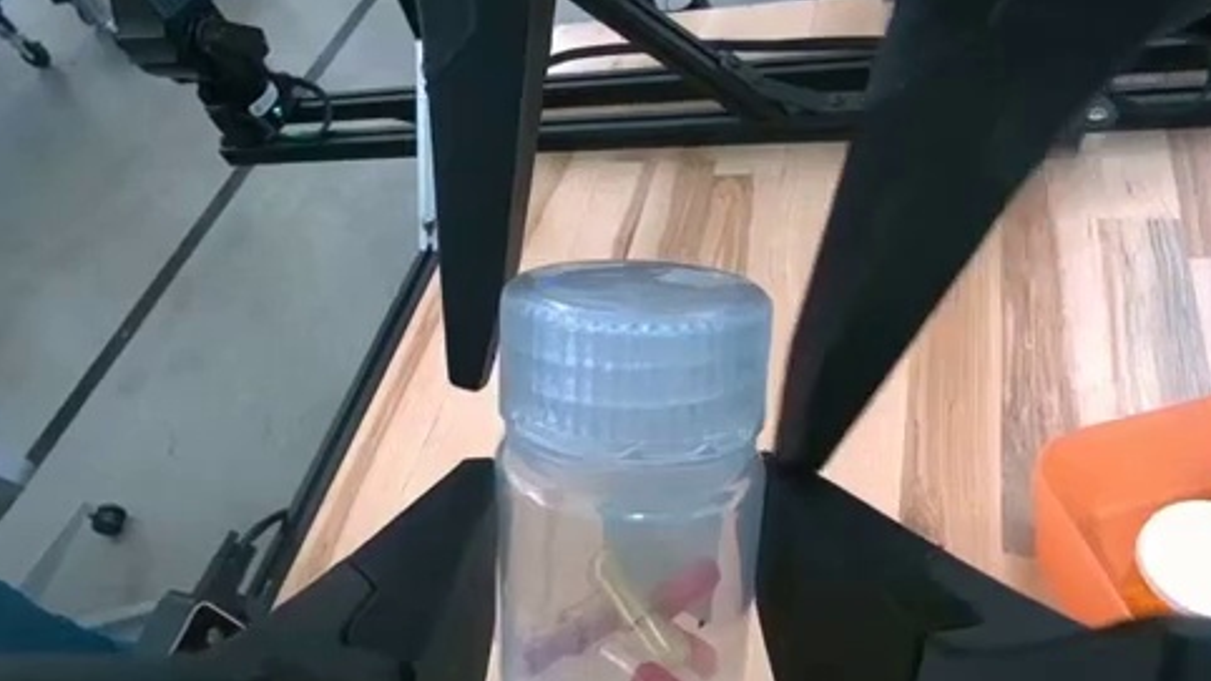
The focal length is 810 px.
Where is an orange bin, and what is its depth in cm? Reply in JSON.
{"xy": [1162, 458], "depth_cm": 32.2}
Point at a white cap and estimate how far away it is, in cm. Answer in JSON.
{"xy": [631, 335], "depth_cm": 8.5}
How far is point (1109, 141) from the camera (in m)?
0.498
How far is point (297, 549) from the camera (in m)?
0.480
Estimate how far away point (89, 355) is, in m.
2.136
